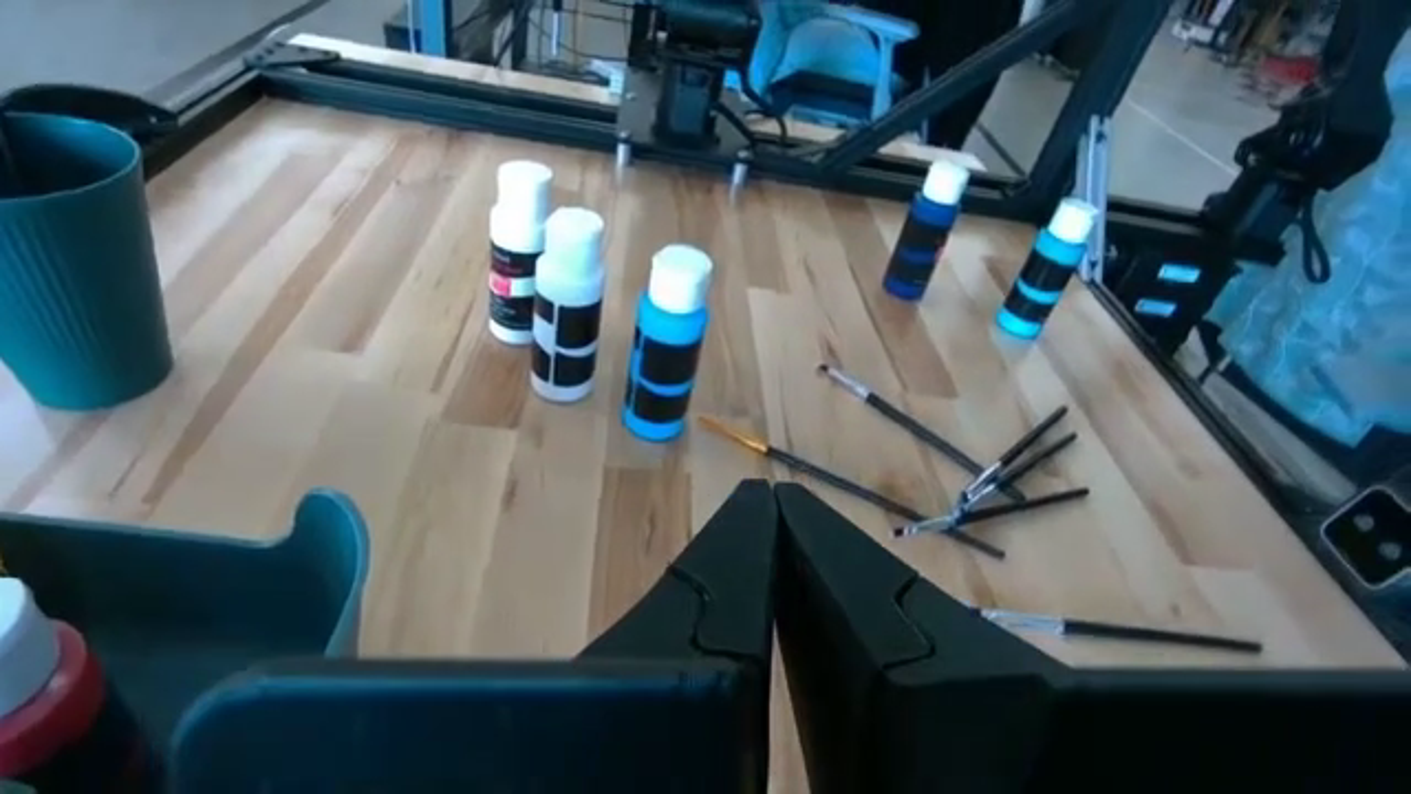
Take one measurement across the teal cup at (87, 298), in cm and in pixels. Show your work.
Actual size ≈ 12.4 cm
Opposite edges: (87, 122), (87, 409)
Size in the image = 409 - 122 = 287 px
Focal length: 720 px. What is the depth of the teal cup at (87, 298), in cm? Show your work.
Depth = focal length * actual size / size in the image = 720 * 12.4 / 287 = 31.1 cm
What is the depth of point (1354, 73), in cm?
61.7
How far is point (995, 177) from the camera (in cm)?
73.9
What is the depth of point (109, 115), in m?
0.462
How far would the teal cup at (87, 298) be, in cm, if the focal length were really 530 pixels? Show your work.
Depth = focal length * actual size / size in the image = 530 * 12.4 / 287 = 22.9 cm
